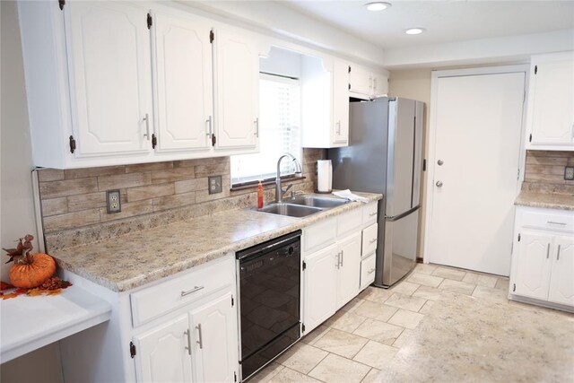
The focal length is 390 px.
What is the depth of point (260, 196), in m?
2.945
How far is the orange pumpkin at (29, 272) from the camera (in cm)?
170.5
